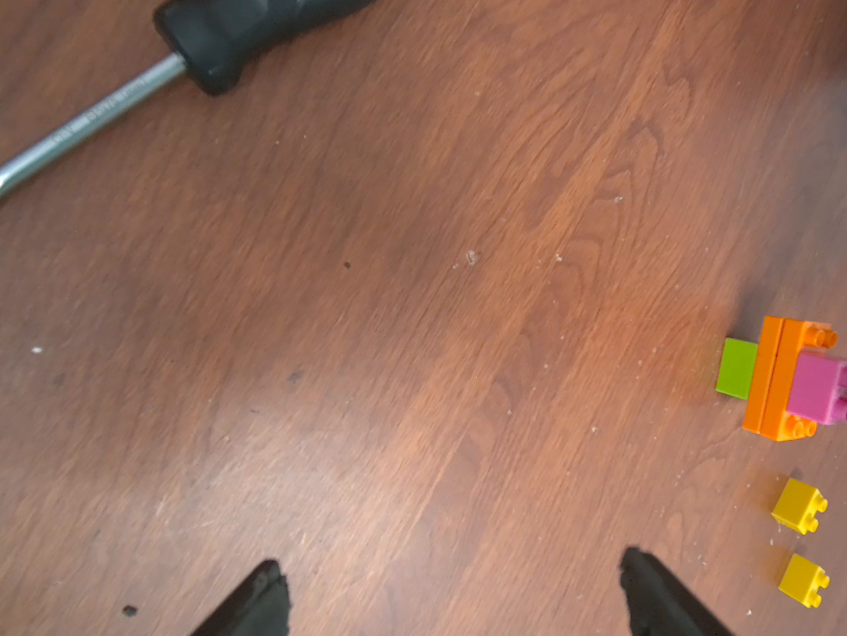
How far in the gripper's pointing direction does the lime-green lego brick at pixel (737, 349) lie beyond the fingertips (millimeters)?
167mm
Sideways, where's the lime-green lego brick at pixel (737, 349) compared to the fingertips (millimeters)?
Right: 167mm
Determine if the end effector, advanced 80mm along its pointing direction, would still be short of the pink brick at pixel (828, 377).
Yes
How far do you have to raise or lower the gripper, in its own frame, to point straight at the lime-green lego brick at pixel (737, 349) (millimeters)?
Down: 46mm
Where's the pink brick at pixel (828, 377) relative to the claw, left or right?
Right
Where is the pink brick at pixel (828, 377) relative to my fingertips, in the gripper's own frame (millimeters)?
Right: 196mm, down: 42mm and forward: 134mm
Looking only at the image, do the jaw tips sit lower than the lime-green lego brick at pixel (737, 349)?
Yes
